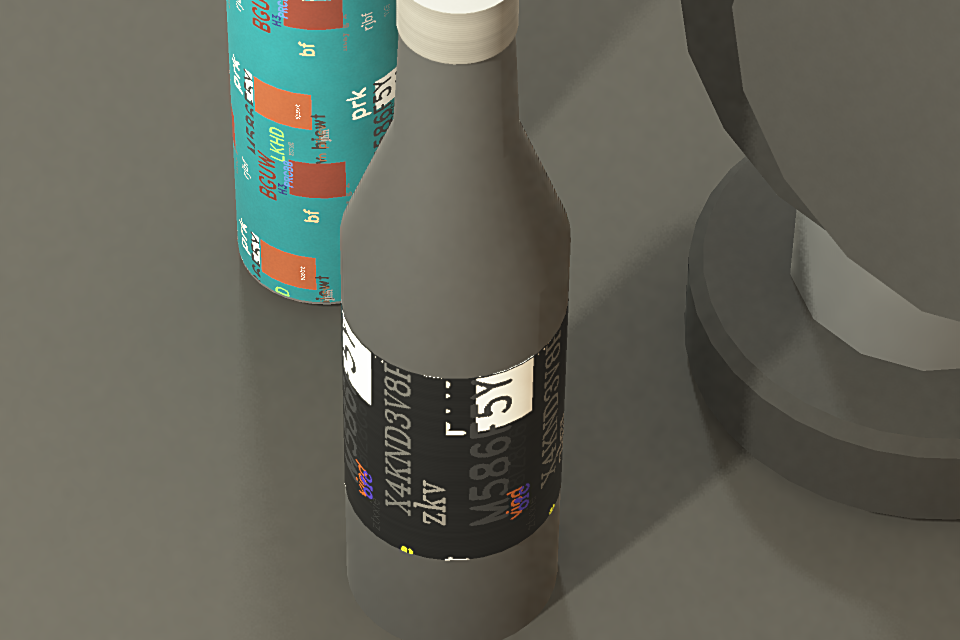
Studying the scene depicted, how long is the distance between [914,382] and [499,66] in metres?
0.218

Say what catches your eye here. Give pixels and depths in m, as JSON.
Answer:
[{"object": "bottle", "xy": [454, 342], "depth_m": 1.048}]

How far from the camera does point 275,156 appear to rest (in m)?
1.182

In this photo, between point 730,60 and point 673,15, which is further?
point 673,15

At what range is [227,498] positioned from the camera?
1.179 metres

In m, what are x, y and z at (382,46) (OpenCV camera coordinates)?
(-0.028, -0.077, 1.155)

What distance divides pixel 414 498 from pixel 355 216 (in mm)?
89

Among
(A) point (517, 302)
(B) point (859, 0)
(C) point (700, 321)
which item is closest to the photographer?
(B) point (859, 0)

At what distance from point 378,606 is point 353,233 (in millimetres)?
138

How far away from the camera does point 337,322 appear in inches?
48.23

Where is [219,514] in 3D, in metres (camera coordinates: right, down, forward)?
(-0.075, 0.056, 1.175)

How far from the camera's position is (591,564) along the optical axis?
1.164m

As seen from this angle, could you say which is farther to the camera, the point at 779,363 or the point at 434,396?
the point at 779,363

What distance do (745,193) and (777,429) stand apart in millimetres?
82

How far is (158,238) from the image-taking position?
1.247m

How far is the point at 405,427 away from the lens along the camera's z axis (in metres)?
1.077

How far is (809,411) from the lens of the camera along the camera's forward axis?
1.159 m

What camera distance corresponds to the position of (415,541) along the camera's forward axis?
1.110m
